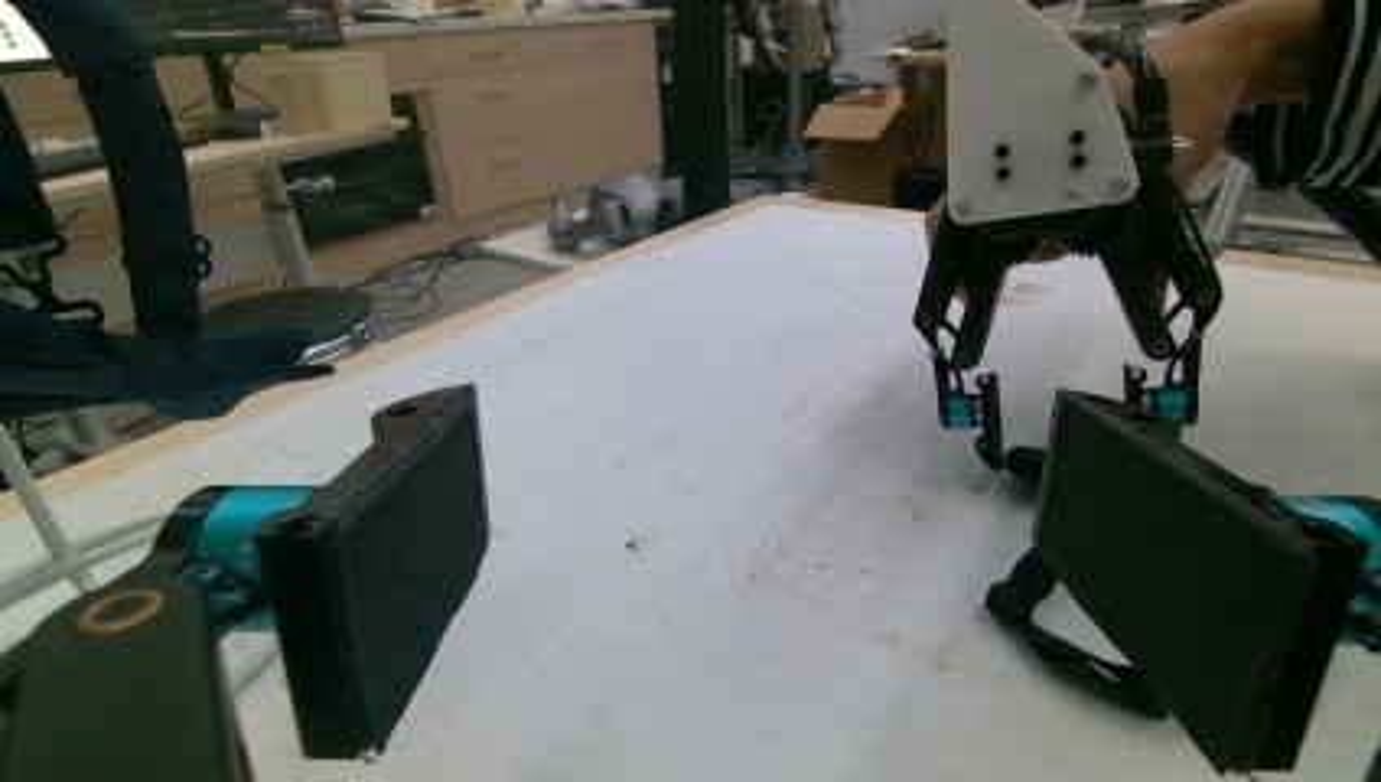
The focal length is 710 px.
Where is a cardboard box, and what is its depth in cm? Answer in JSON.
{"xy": [854, 128], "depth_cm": 222.1}
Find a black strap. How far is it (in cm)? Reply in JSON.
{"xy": [1105, 676], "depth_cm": 21.0}
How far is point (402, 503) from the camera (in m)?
0.076
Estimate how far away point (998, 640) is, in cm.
22.8
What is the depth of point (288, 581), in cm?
6.4
